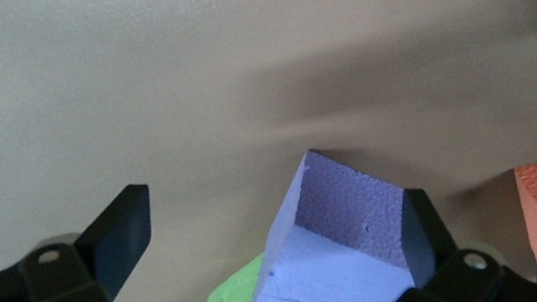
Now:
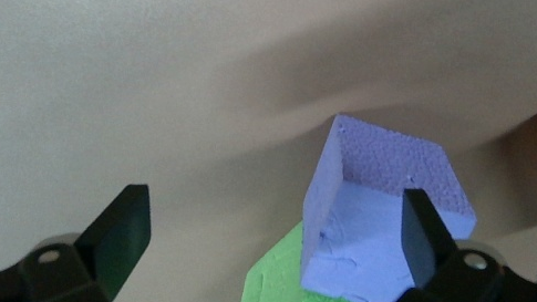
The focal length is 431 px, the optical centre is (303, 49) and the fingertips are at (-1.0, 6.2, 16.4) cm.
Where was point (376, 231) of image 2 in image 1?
[324, 276]
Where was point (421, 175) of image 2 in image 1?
[378, 224]
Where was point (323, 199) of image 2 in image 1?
[279, 237]
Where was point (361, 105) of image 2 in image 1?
[333, 143]
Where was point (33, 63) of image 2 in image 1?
[27, 64]
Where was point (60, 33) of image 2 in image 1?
[57, 34]
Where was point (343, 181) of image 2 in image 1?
[294, 225]
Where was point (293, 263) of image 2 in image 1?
[249, 294]
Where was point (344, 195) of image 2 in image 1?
[295, 238]
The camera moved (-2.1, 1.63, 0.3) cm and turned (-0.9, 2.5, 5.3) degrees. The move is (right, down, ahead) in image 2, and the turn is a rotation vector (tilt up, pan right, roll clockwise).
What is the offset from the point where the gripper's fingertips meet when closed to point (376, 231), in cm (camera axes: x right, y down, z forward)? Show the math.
In image 1: (324, 276)
Lens distortion: small
Corrected for the turn = (324, 276) rotated by (0.9, -2.5, -5.3) degrees = (325, 265)
Disparity in x = 325 − 376 = -51 px
Pixels from centre = 325 − 303 = 22 px
Depth = (focal length × move right − pixels from centre × move ahead) / disparity = (431 × (-2.1) − 22 × 0.3) / (-51) = (-905.1 − 6.6) / (-51) = -911.7 / (-51) = 17.9 cm
Right of the camera = (x − centre x) × depth / focal length = (376 − 303) × 17.9 / 431 = 3.0 cm
Down from the camera = (y − centre y) × depth / focal length = (231 − 49) × 17.9 / 431 = 7.6 cm
Offset = (right, down, depth) − fingertips = (3.0, 7.6, 17.9) − (-1.0, 6.2, 16.4) = (4.0, 1.4, 1.5) cm
Is that point where the fingertips would close? maybe
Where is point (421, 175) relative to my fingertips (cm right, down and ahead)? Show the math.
In image 1: (378, 224)
Lens distortion: small
Corrected for the turn = (378, 224) rotated by (0.9, -2.5, -5.3) degrees = (374, 208)
Disparity in x = 374 − 421 = -47 px
Pixels from centre = 374 − 303 = 71 px
Depth = (focal length × move right − pixels from centre × move ahead) / disparity = (431 × (-2.1) − 71 × 0.3) / (-47) = (-905.1 − 21.3) / (-47) = -926.4 / (-47) = 19.7 cm
Right of the camera = (x − centre x) × depth / focal length = (421 − 303) × 19.7 / 431 = 5.4 cm
Down from the camera = (y − centre y) × depth / focal length = (175 − 49) × 19.7 / 431 = 5.8 cm
Offset = (right, down, depth) − fingertips = (5.4, 5.8, 19.7) − (-1.0, 6.2, 16.4) = (6.4, -0.4, 3.3) cm
Is that point where the fingertips would close? no
